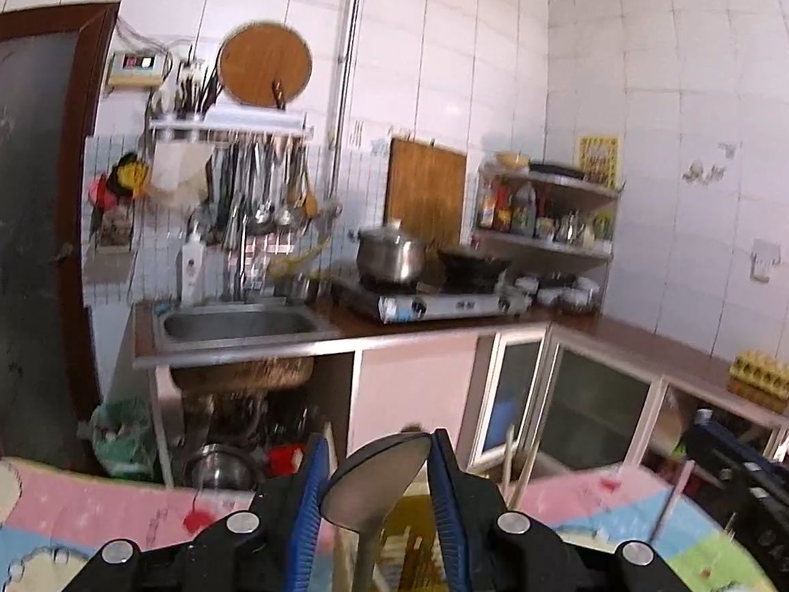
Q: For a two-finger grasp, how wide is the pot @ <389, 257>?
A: Around 23cm
